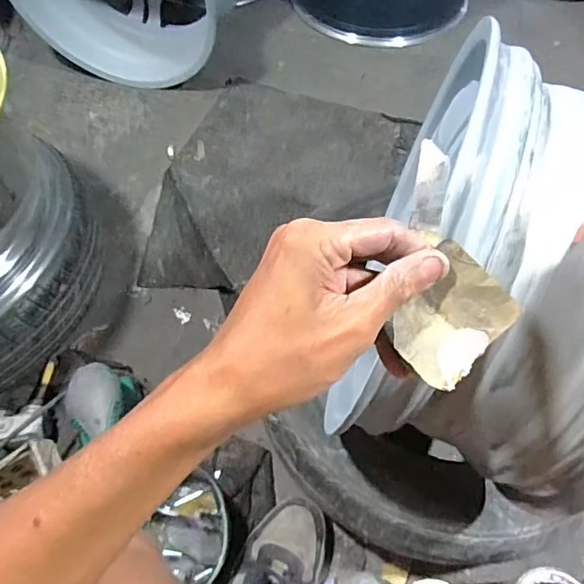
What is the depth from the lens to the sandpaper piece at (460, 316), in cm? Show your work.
Edges: (485, 271), (403, 362)
Real size across the line of sight ≈ 6.3 cm
Size in pixels = sqrt((485 - 403)^2 + (362 - 271)^2) = 122 px
Focal length ≈ 510 px
Depth = focal length * real size / size in pixels = 510 * 6.3 / 122 = 26.3 cm
